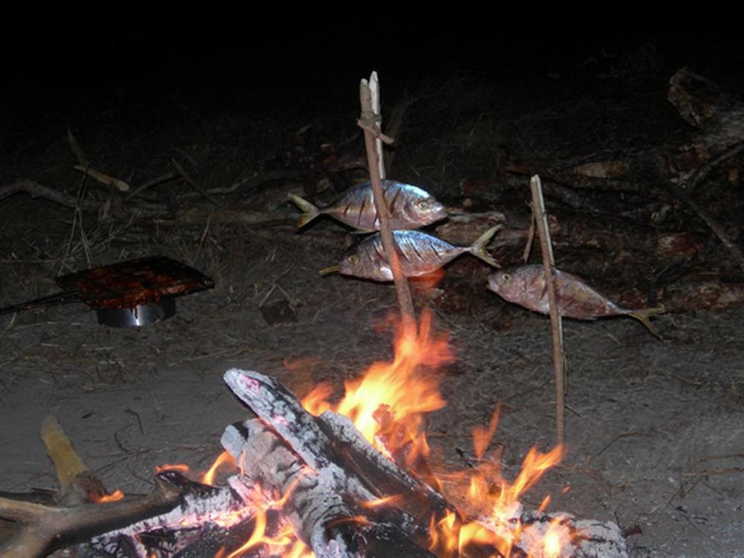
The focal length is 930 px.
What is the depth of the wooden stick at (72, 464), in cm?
376.2
